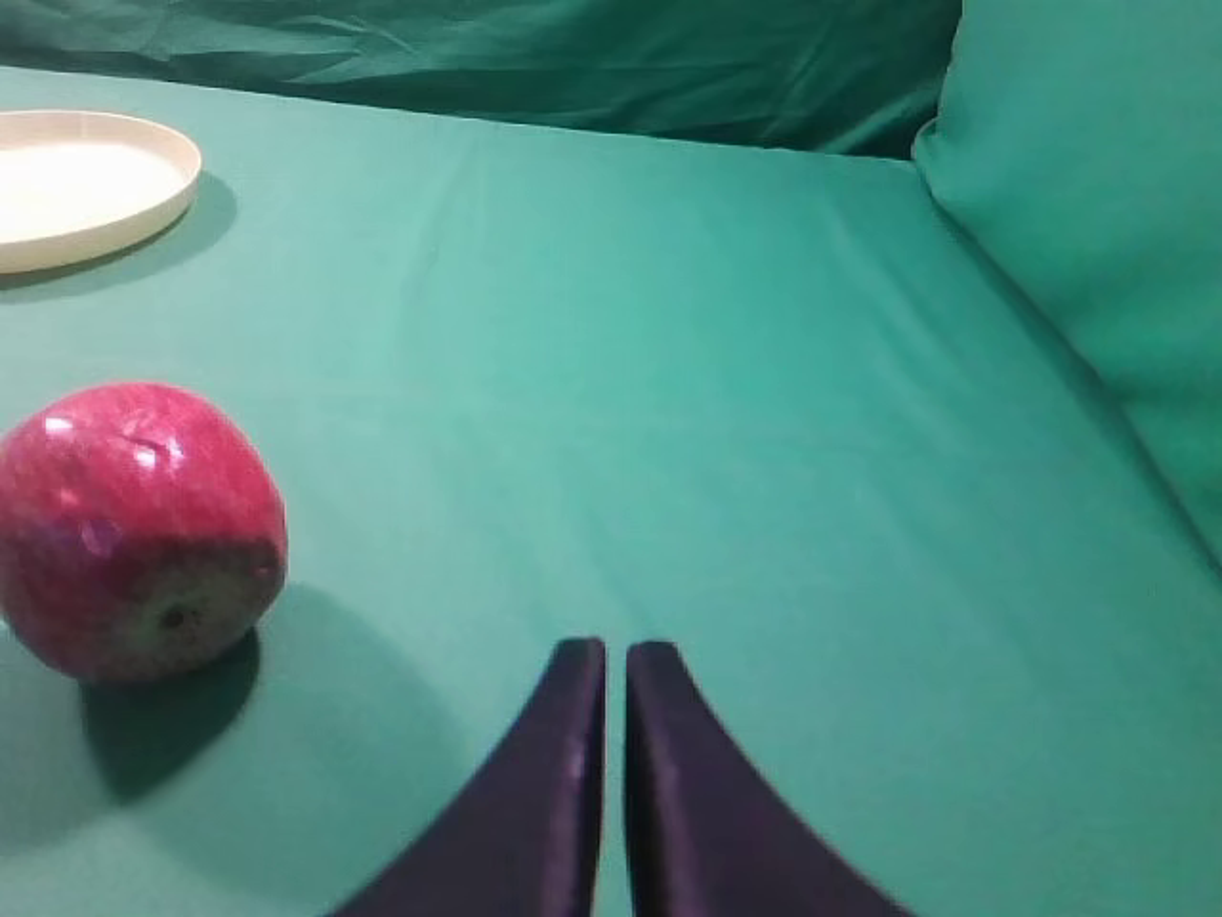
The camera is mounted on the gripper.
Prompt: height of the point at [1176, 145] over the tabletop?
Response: ~4.4 inches.

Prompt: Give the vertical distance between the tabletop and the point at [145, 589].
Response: ~2.0 inches.

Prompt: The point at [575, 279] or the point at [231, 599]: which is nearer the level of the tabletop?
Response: The point at [575, 279].

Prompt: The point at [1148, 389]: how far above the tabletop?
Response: ~0.9 inches.

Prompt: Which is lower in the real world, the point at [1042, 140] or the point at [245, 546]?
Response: The point at [245, 546].

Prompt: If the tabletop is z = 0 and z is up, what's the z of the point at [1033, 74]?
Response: ~3.9 inches.

